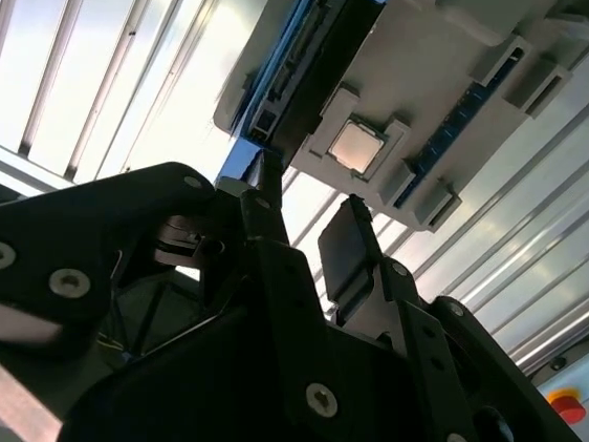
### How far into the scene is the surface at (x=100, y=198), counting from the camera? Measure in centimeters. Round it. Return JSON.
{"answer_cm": 9}

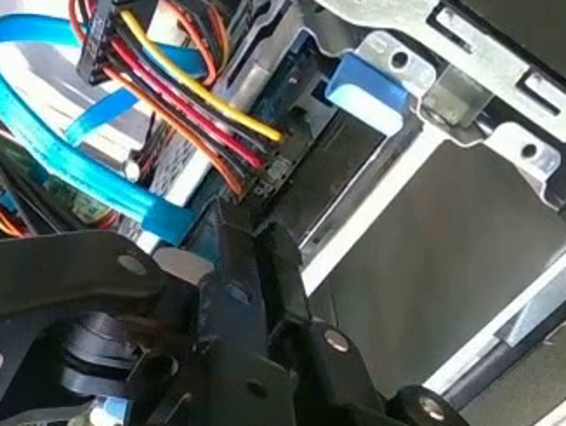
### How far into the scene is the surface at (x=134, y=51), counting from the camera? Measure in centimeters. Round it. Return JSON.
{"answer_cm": 15}

